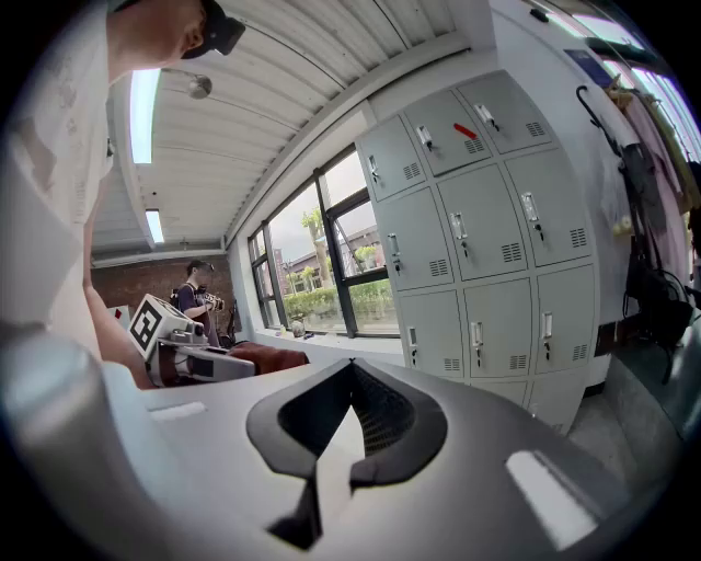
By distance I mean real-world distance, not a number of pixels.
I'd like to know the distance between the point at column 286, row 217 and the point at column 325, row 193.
Looks like 1.11 meters.

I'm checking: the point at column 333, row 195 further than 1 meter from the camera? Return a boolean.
true

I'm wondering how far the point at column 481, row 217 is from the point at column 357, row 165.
The distance is about 1.70 meters.

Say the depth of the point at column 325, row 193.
It's 2.03 meters away.

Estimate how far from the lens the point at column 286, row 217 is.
About 2.76 meters.

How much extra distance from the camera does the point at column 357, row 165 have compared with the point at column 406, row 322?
Roughly 0.98 meters farther from the camera.

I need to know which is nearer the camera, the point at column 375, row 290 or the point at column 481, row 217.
That's the point at column 481, row 217.

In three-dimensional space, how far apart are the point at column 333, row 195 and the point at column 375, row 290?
1.33 meters or so.

